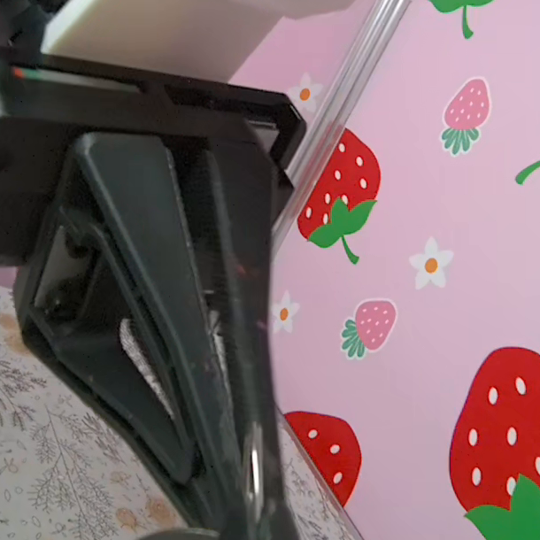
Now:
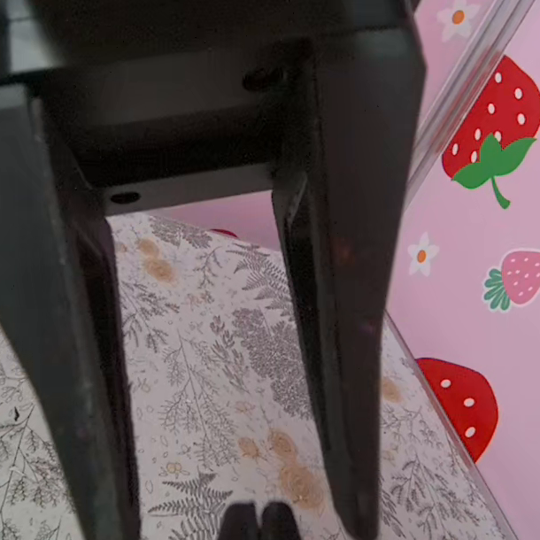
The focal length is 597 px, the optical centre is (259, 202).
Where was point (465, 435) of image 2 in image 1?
[332, 481]
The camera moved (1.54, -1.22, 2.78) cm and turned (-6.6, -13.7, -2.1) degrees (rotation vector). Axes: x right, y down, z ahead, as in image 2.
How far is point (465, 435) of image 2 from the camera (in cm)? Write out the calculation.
Same point in image 1: (332, 481)
Lens distortion: small, but non-square pixels can throw off triangulation
Depth by eye ≈ 73.1 cm
